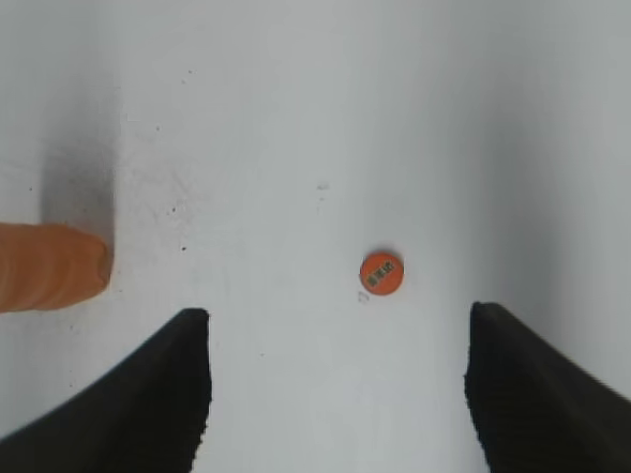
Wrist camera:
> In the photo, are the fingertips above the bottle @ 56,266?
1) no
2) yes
1
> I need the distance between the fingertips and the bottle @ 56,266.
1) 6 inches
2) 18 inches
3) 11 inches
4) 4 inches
3
